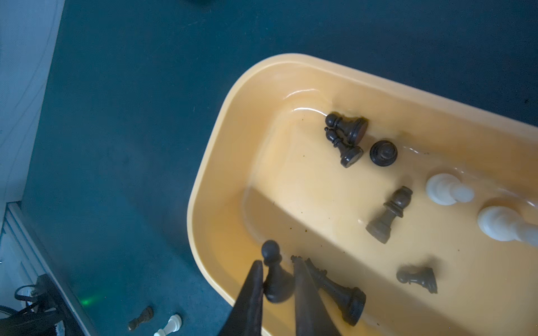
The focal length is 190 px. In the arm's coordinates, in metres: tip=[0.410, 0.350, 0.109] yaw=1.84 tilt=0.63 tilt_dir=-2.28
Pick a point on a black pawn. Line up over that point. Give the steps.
Black pawn: pixel (275, 279)
Spot straight below the gripper: (273, 272)
Gap right in the image ≈ 0.005 m
Gap up in the image ≈ 0.002 m
Image right, in the arm's axes = (cos(yaw), sin(yaw)) = (cos(1.84), sin(1.84)) = (-0.266, 0.964)
Image up, in the arm's axes = (-sin(yaw), cos(yaw)) = (-0.964, -0.266)
Move = gap right × image right + gap up × image up = 0.005 × (-0.266, 0.964) + 0.002 × (-0.964, -0.266) = (-0.003, 0.004) m
Goal = tip + move = (0.410, 0.350) + (-0.003, 0.004) = (0.407, 0.354) m
Length of the move = √((-0.003)² + 0.004²) = 0.005 m
Lined up before the move (within 0.02 m)? 0.005 < 0.02, so yes
